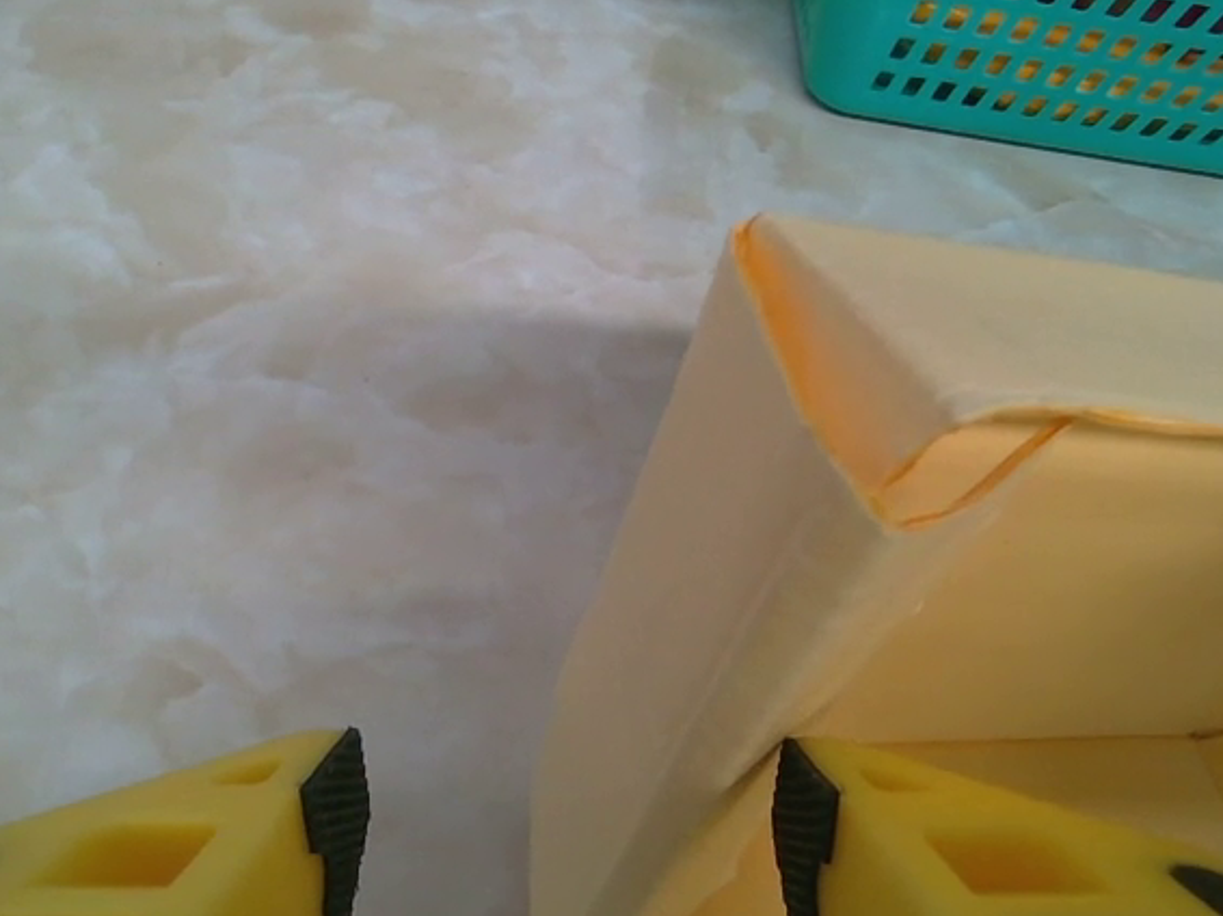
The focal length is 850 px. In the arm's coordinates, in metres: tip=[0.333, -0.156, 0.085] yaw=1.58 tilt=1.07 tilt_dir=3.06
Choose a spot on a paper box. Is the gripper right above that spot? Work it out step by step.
Paper box: pixel (951, 502)
Spot straight below the gripper: (503, 881)
Error right in the picture ≈ 0.023 m
Error up in the picture ≈ 0.012 m
Picture right, in the arm's axes = (cos(yaw), sin(yaw)) = (cos(1.58), sin(1.58)) = (-0.009, 1.000)
Picture up, in the arm's axes = (-sin(yaw), cos(yaw)) = (-1.000, -0.009)
Move = error right × picture right + error up × picture up = 0.023 × (-0.009, 1.000) + 0.012 × (-1.000, -0.009) = (-0.012, 0.023) m
Target = tip + move = (0.333, -0.156) + (-0.012, 0.023) = (0.321, -0.133) m
Distance to move = √((-0.012)² + 0.023²) = 0.026 m
Lined up (within 0.02 m)? 0.026 ≥ 0.02, so no
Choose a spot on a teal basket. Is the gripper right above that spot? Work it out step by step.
Teal basket: pixel (1120, 48)
Spot straight below the gripper: (503, 881)
Error right in the picture ≈ 0.173 m
Error up in the picture ≈ 0.228 m
Picture right, in the arm's axes = (cos(yaw), sin(yaw)) = (cos(1.58), sin(1.58)) = (-0.009, 1.000)
Picture up, in the arm's axes = (-sin(yaw), cos(yaw)) = (-1.000, -0.009)
Move = error right × picture right + error up × picture up = 0.173 × (-0.009, 1.000) + 0.228 × (-1.000, -0.009) = (-0.230, 0.171) m
Target = tip + move = (0.333, -0.156) + (-0.230, 0.171) = (0.103, 0.015) m
Distance to move = √((-0.230)² + 0.171²) = 0.287 m
Lined up (within 0.02 m)? 0.287 ≥ 0.02, so no
